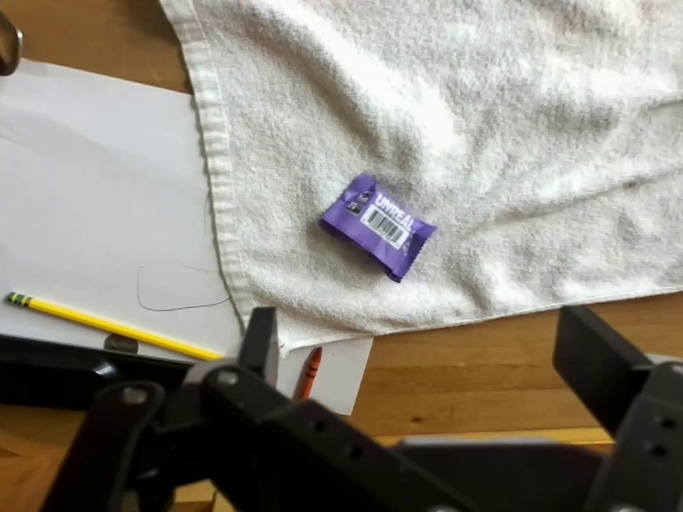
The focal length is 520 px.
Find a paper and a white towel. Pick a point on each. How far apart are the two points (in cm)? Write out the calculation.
Paper: pixel (90, 177), depth: about 34.5 cm
White towel: pixel (540, 141), depth: about 35.0 cm
Offset across the image: about 30.0 cm
Depth offset = 35.0 - 34.5 = 0.5 cm
Distance = sqrt(offset across the image^2 + depth offset^2) = sqrt(30.0^2 + 0.5^2) = 30.0 cm
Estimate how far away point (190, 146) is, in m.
0.341
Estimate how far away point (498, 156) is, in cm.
35.2
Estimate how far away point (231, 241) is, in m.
0.363
